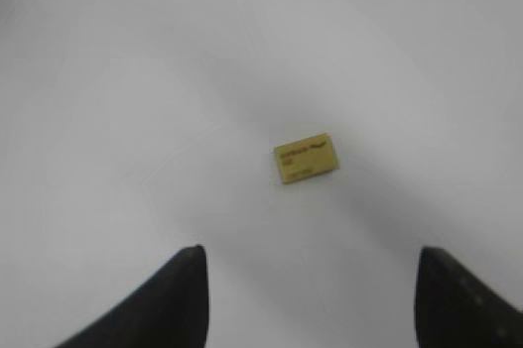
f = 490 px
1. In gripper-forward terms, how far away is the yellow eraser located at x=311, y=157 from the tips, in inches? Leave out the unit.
6
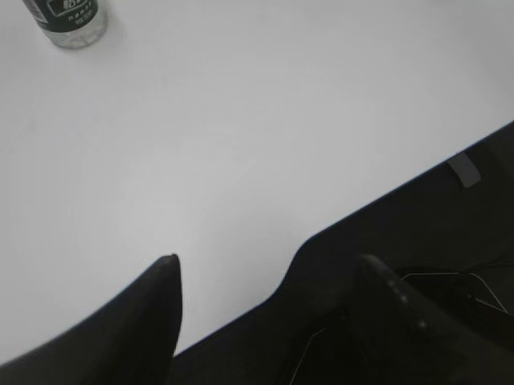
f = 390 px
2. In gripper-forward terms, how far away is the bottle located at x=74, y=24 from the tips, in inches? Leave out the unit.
11
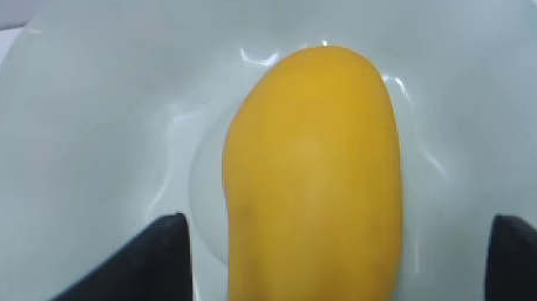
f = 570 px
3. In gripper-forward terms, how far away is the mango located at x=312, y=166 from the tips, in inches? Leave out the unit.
3
